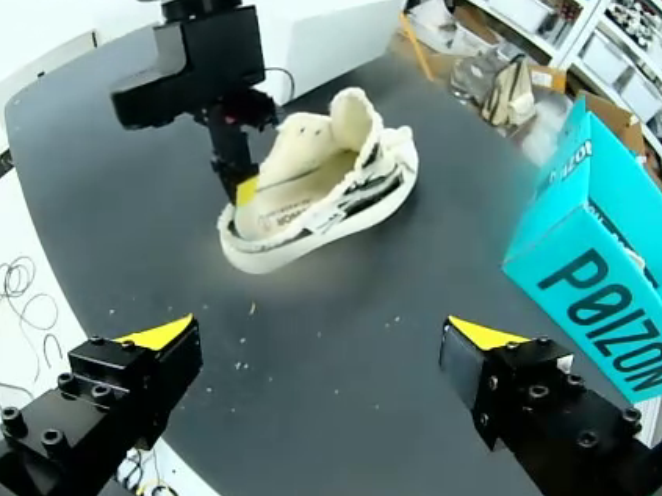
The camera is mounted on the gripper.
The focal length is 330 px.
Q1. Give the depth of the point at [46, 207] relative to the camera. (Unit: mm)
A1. The point at [46, 207] sits about 296mm away.

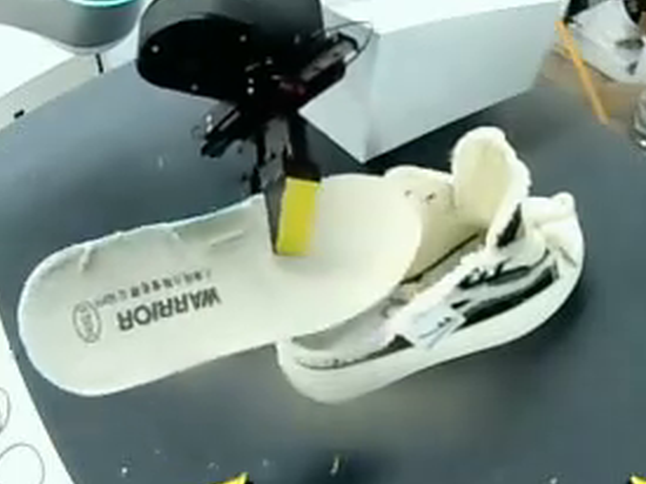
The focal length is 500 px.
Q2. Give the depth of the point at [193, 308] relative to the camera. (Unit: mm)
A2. The point at [193, 308] sits about 226mm away.

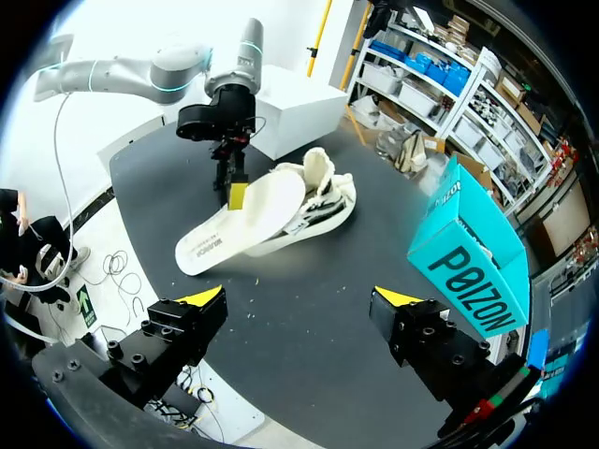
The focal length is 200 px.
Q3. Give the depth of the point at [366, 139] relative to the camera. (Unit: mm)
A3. The point at [366, 139] sits about 1962mm away.

